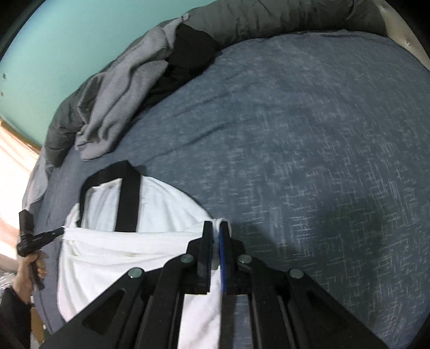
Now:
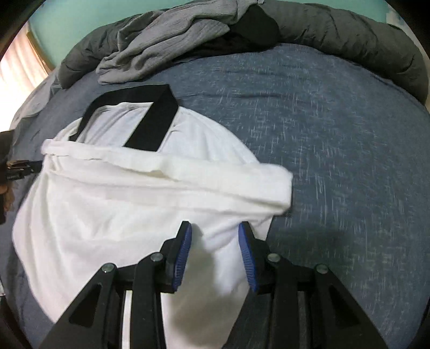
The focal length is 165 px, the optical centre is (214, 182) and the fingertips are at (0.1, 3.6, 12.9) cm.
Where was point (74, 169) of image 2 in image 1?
[88, 253]
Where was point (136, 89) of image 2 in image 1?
[108, 169]
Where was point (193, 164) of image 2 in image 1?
[160, 238]
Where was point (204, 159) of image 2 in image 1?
[168, 228]
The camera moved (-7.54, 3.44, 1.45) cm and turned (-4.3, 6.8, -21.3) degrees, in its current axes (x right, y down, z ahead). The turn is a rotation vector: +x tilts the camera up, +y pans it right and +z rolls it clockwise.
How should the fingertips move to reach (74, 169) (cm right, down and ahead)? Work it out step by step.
In image 1: (88, 253)
Lens distortion: too large to triangulate
Depth: about 17.3 cm
Right of the camera: about -20.3 cm
Down from the camera: about -1.9 cm
Offset = (right, down, depth) - fingertips = (-20.3, -1.9, 17.3) - (0.1, 3.6, 12.9) = (-20.4, -5.5, 4.4) cm
Would closing now pinch that exact spot? no
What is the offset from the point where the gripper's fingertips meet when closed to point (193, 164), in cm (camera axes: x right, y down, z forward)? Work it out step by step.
In image 1: (160, 238)
Lens distortion: too large to triangulate
Depth: about 14.7 cm
Right of the camera = (x - centre x) * depth / focal length = (193 - 214) * 14.7 / 165 = -1.9 cm
Down from the camera = (y - centre y) * depth / focal length = (164 - 182) * 14.7 / 165 = -1.6 cm
Offset = (right, down, depth) - fingertips = (-1.9, -1.6, 14.7) - (0.1, 3.6, 12.9) = (-2.0, -5.2, 1.8) cm
Would closing now pinch that exact spot? no
